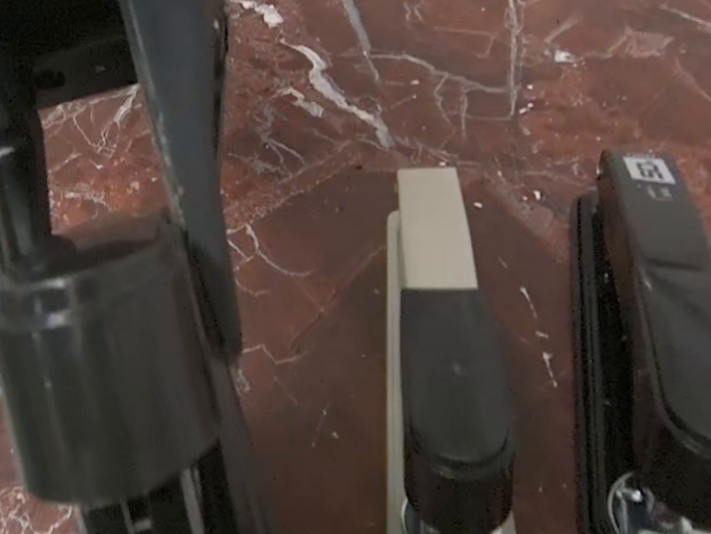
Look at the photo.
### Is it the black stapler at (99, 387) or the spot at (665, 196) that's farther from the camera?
The spot at (665, 196).

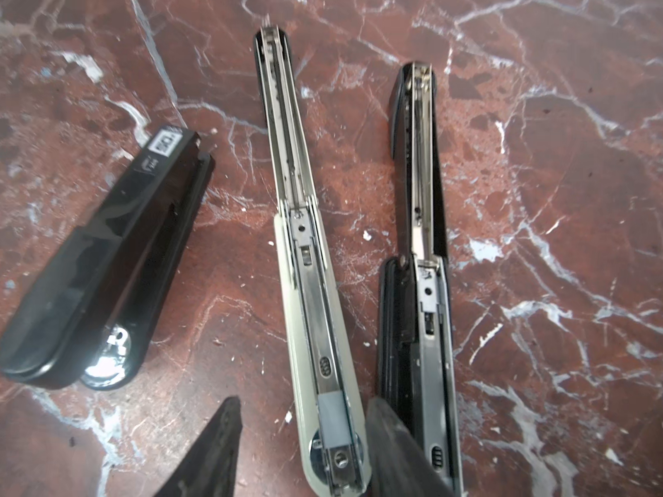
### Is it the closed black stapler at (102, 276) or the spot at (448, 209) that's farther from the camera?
The spot at (448, 209).

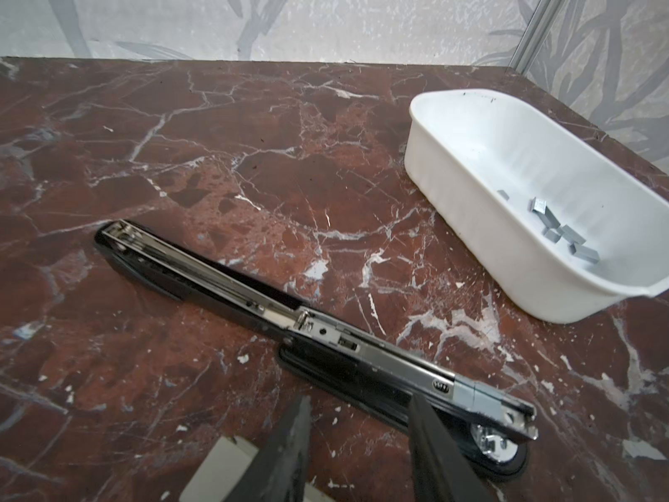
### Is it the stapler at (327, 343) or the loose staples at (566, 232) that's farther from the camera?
The loose staples.

